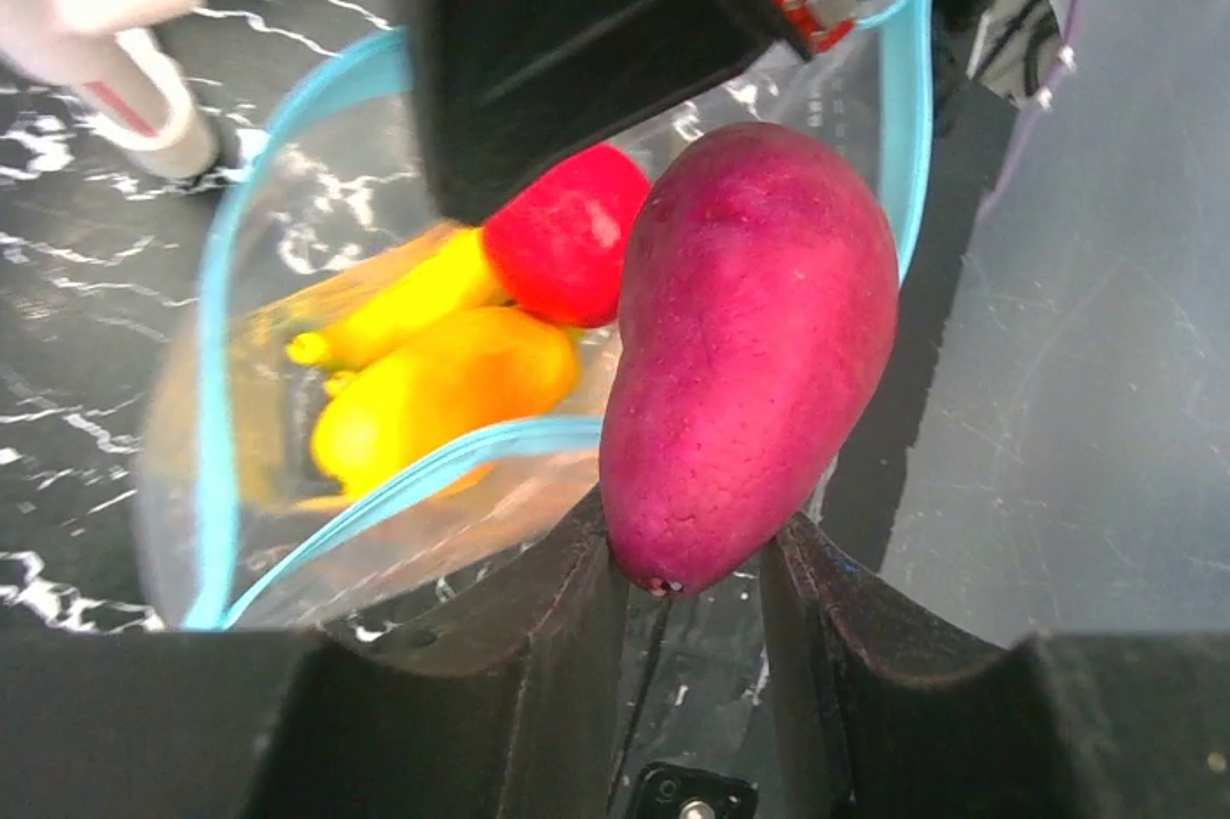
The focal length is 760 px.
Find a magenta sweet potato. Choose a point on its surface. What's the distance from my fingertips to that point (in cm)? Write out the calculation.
Where the fingertips would meet: pixel (692, 497), depth ≈ 14.9 cm
Magenta sweet potato: pixel (746, 346), depth ≈ 11.0 cm
Ahead = object depth − fingertip depth = 11.0 − 14.9 = -3.9 cm
Right of the fingertips ≈ 0.9 cm
Down from the fingertips ≈ -2.7 cm
Straight-line distance = √(ahead² + right² + down²) = √((-3.9)² + 0.9² + (-2.7)²) = 4.8 cm
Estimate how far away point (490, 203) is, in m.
0.163
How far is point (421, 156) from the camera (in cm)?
14.9
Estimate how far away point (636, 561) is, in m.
0.109
